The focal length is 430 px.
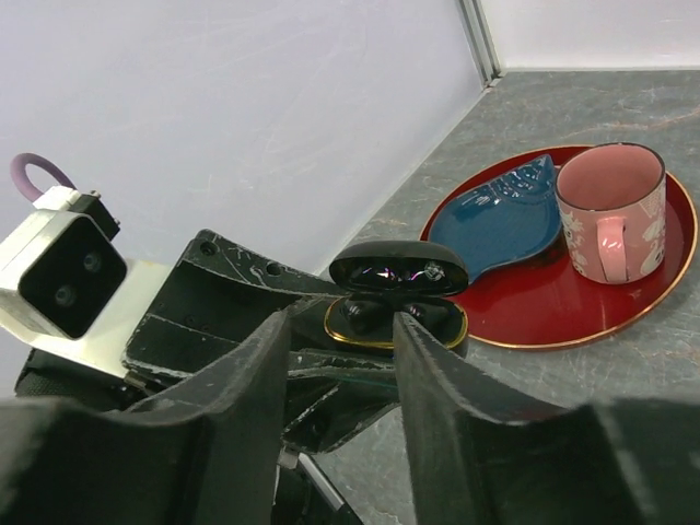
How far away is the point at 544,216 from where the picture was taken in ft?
1.68

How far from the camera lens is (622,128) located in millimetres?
568

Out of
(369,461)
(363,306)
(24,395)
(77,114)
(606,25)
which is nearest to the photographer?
(363,306)

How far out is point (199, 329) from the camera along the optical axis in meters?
0.19

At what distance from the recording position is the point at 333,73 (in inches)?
26.39

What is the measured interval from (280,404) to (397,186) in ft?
2.15

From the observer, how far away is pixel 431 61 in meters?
0.77

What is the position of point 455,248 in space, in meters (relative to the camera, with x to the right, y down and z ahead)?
(0.135, -0.018, 0.538)

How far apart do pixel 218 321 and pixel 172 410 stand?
131 millimetres

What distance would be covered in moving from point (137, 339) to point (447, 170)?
61.0cm

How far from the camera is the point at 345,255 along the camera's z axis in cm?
16.3

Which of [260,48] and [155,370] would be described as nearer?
[155,370]

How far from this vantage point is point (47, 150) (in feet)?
1.61

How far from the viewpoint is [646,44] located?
0.62 meters

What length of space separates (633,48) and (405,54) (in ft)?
1.14

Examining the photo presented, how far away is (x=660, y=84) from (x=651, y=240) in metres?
0.34

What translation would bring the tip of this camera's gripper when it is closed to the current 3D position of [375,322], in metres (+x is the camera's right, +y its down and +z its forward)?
(0.012, 0.001, 0.012)

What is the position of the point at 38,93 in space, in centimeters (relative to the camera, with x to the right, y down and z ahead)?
(-34.4, -18.9, 47.1)

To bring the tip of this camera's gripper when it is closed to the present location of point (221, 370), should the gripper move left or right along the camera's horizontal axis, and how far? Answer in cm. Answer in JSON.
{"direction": "left", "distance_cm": 2.6}

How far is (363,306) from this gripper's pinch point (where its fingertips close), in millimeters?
15

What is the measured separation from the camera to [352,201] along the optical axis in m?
0.78

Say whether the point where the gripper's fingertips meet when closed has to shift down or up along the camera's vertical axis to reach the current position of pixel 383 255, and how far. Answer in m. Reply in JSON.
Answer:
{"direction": "up", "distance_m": 0.024}

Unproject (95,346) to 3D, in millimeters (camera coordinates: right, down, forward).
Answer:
(-110, 36, 185)

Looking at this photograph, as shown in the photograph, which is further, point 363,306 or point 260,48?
point 260,48

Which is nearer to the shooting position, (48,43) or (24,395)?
(24,395)

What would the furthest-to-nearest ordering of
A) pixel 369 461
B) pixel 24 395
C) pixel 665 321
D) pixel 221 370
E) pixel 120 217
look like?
pixel 120 217
pixel 369 461
pixel 665 321
pixel 24 395
pixel 221 370
